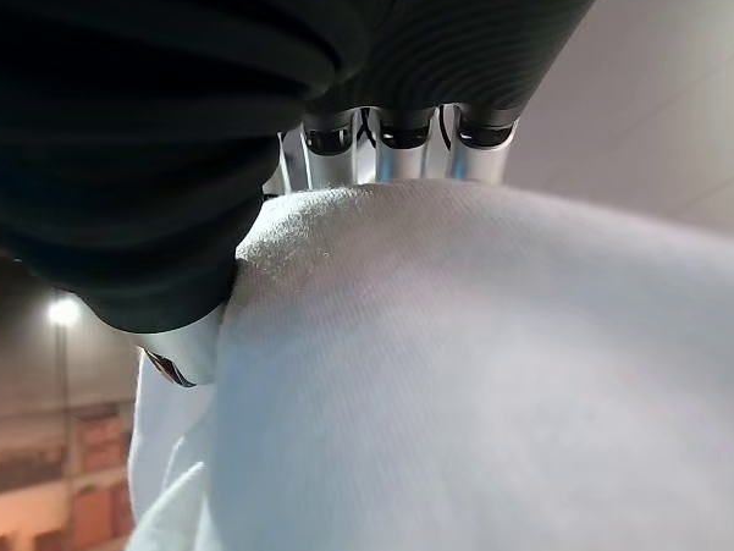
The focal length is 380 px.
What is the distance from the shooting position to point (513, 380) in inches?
3.33

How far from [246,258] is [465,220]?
2.19 inches

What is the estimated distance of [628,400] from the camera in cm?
8.2

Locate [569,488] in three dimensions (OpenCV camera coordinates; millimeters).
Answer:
(38, 40, 73)

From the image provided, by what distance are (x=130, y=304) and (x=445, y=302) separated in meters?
0.067

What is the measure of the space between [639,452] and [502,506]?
0.101 feet

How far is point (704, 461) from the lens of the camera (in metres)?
0.076

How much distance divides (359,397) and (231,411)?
29mm

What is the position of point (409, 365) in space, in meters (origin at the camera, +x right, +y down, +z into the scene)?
(0.009, 0.020, 0.085)

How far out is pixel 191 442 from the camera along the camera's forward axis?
10.8 centimetres

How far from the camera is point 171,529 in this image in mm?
81

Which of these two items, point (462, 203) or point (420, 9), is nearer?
point (420, 9)

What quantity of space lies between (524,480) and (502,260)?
49 millimetres

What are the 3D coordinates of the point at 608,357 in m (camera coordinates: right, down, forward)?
(0.054, 0.018, 0.087)

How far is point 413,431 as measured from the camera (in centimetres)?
7.7

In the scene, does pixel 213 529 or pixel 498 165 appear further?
pixel 498 165

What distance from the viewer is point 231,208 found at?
7.1 centimetres

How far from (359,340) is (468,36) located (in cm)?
6.3

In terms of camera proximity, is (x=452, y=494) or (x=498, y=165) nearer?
(x=452, y=494)

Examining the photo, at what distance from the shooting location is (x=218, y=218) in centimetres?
6.9

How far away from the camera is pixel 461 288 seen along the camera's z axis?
93 millimetres
